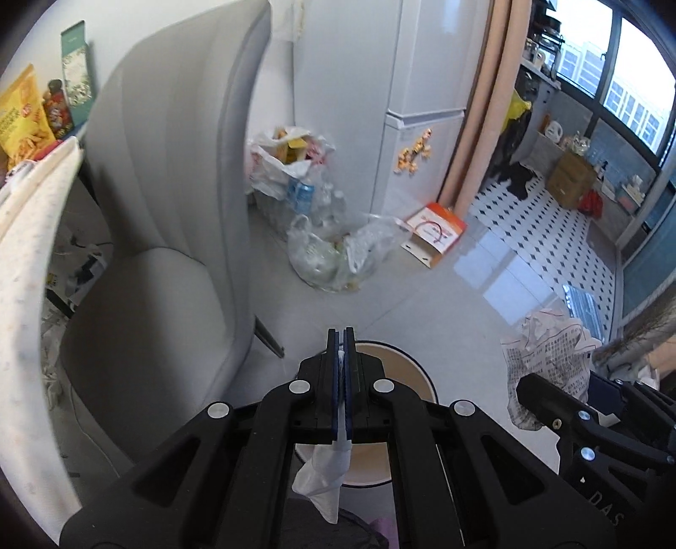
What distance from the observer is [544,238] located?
4.110ft

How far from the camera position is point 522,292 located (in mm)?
1007

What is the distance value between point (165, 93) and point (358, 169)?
2.247 feet

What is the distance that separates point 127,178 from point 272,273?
0.67 metres

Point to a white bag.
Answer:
(287, 160)

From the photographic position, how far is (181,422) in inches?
11.68

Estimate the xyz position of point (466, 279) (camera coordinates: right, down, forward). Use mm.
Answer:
(555, 38, 1030)

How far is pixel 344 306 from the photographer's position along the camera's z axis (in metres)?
0.92

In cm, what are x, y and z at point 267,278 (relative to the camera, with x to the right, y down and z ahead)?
(-26.8, 2.9, 97.1)

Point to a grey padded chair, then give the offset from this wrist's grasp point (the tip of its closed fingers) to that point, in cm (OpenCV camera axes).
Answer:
(168, 211), offset (-32.4, -14.8, 28.3)

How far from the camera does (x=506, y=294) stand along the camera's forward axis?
99.4 centimetres

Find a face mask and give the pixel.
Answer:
[322,476]

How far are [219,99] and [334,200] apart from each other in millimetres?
798

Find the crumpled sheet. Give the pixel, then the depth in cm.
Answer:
[546,359], 9.4 cm

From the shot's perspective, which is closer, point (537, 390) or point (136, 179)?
point (537, 390)

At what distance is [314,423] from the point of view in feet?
0.22

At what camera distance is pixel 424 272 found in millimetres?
1037

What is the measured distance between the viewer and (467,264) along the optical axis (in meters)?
1.08

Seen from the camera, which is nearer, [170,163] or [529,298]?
[170,163]

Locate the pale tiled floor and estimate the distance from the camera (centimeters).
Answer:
[443, 304], 95.1 centimeters

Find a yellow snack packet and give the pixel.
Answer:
[24, 118]

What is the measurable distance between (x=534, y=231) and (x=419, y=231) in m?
0.94
